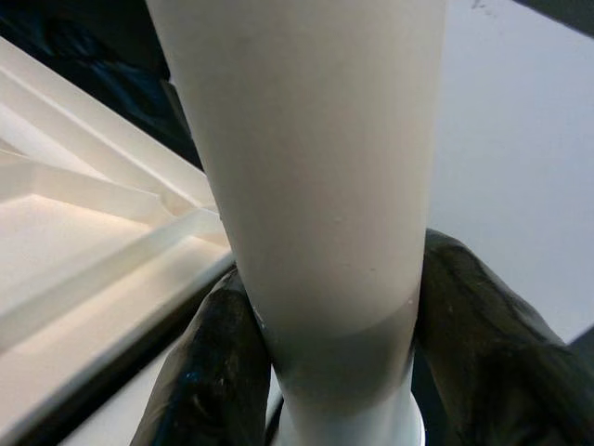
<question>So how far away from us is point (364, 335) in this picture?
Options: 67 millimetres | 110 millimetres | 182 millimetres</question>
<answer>67 millimetres</answer>
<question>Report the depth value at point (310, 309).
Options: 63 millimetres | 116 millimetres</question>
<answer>63 millimetres</answer>
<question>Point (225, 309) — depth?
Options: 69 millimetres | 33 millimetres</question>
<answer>69 millimetres</answer>
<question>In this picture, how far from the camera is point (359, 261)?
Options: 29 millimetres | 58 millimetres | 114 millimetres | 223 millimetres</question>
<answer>58 millimetres</answer>
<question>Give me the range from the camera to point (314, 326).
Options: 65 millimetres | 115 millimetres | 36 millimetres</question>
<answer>65 millimetres</answer>
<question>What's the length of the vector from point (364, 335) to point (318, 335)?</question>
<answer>8 millimetres</answer>
